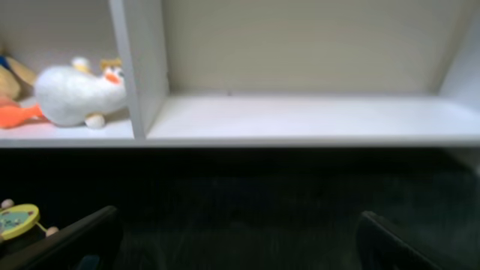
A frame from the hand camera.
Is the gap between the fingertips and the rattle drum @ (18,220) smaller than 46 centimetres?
yes
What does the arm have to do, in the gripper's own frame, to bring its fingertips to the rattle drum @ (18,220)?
25.2 centimetres to the left, 14.1 centimetres down and 12.1 centimetres forward
